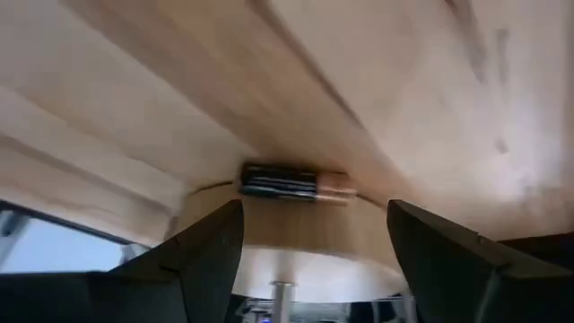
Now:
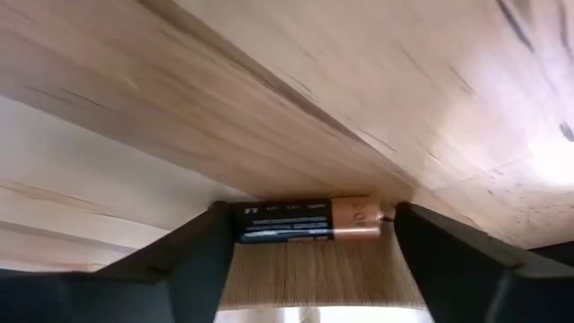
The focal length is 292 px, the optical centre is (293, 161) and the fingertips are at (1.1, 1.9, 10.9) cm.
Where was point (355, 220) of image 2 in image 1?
[334, 190]
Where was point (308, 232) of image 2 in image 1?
[296, 193]
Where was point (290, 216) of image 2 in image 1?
[285, 178]
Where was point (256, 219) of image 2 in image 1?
[259, 175]
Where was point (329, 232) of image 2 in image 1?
[313, 197]
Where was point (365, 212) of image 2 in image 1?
[342, 184]
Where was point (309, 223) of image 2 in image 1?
[299, 186]
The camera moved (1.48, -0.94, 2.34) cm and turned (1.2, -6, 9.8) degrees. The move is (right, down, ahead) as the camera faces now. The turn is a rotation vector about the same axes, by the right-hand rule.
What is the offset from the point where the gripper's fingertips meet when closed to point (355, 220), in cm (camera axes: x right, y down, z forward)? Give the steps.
Same point in image 1: (334, 190)
Lens distortion: small
Corrected for the turn = (334, 190) rotated by (-1.2, 6, -9.8) degrees = (371, 187)
Parallax in y = 187 − 220 = -33 px
Pixels from centre = 187 − 161 = 26 px
Depth = (focal length × move down − pixels from centre × move ahead) / parallax = (292 × (-0.94) − 26 × 2.34) / (-33) = (-274.48 − 60.84) / (-33) = -335.32 / (-33) = 10.2 cm
Right of the camera = (x − centre x) × depth / focal length = (355 − 293) × 10.2 / 292 = 2.2 cm
Down from the camera = (y − centre y) × depth / focal length = (220 − 161) × 10.2 / 292 = 2.1 cm
From the fingertips = (right, down, depth) − fingertips = (2.2, 2.1, 10.2) − (1.1, 1.9, 10.9) = (1.1, 0.2, -0.7) cm
Between the fingers? yes
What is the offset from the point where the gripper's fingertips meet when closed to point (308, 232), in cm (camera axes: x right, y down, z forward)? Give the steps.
Same point in image 1: (296, 193)
Lens distortion: small
Corrected for the turn = (296, 193) rotated by (-1.2, 6, -9.8) degrees = (333, 196)
Parallax in y = 196 − 232 = -36 px
Pixels from centre = 196 − 161 = 35 px
Depth = (focal length × move down − pixels from centre × move ahead) / parallax = (292 × (-0.94) − 35 × 2.34) / (-36) = (-274.48 − 81.9) / (-36) = -356.38 / (-36) = 9.9 cm
Right of the camera = (x − centre x) × depth / focal length = (308 − 293) × 9.9 / 292 = 0.5 cm
Down from the camera = (y − centre y) × depth / focal length = (232 − 161) × 9.9 / 292 = 2.4 cm
From the fingertips = (right, down, depth) − fingertips = (0.5, 2.4, 9.9) − (1.1, 1.9, 10.9) = (-0.6, 0.5, -1.0) cm
Between the fingers? yes
